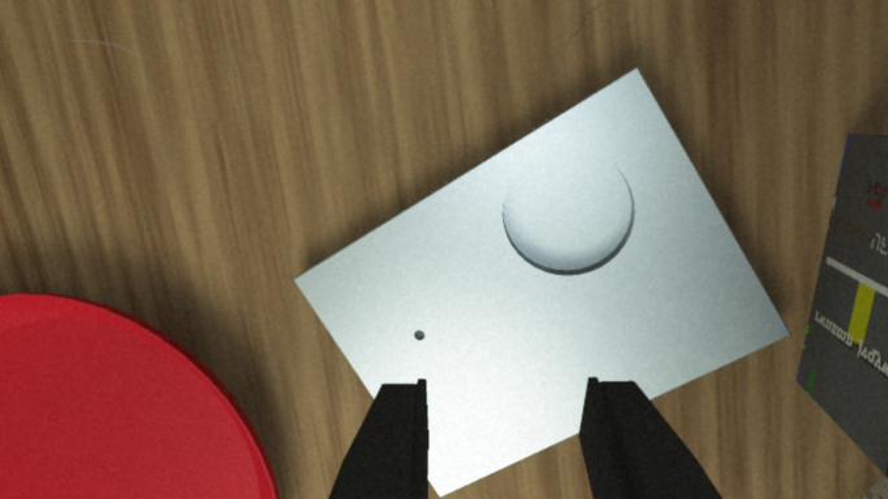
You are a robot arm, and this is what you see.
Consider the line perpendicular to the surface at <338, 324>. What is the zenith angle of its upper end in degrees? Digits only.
0
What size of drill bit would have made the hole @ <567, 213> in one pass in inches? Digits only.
2
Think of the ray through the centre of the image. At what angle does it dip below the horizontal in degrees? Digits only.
73
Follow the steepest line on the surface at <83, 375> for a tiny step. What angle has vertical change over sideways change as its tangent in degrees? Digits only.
0
